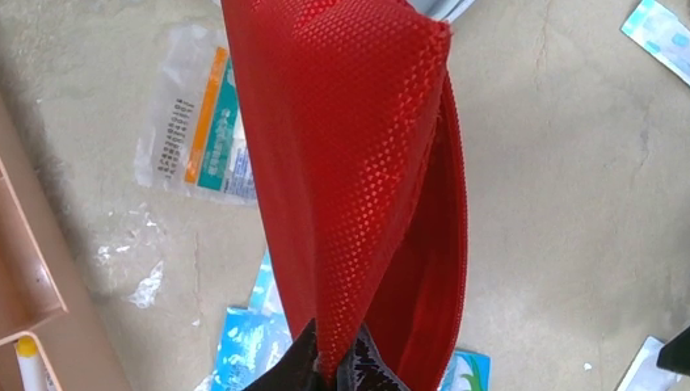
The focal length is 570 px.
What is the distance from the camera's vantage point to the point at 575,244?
376 mm

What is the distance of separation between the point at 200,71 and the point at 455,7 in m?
0.148

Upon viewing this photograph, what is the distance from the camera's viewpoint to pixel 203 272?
0.335m

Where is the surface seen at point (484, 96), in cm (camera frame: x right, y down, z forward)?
(9.1, -6.4, 36.8)

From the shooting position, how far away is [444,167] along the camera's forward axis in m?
0.137

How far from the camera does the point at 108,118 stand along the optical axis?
0.329m

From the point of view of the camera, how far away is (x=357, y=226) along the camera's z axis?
0.092 m

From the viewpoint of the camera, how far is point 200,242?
1.100ft

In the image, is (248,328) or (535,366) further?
(535,366)

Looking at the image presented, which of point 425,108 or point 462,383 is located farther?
point 462,383

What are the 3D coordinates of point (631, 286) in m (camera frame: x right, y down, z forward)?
(0.201, 0.064, 0.382)

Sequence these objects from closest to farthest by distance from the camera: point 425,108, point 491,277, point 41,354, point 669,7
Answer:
point 425,108, point 41,354, point 491,277, point 669,7

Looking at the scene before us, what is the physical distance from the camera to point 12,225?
30.5 cm

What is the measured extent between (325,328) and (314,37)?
0.051m

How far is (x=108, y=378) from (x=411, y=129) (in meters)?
0.275

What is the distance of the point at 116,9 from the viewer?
33.2cm

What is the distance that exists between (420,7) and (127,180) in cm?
20.4

